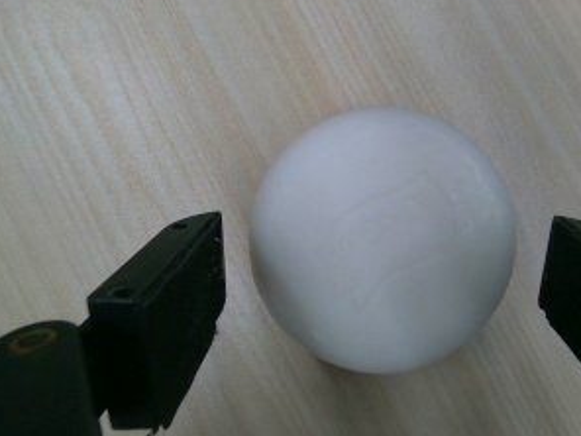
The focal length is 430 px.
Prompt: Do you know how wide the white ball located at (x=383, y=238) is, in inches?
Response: ~2.5 inches

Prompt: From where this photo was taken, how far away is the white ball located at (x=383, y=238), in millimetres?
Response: ~100 millimetres

